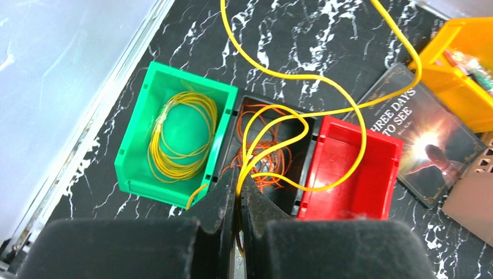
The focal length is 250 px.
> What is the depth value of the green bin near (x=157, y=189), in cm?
34.7
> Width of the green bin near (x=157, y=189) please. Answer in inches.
4.8
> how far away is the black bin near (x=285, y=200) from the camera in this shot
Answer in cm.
36.5
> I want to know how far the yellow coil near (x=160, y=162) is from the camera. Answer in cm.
38.0
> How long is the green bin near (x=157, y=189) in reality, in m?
0.181
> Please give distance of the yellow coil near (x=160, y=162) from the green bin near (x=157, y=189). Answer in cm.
4.8
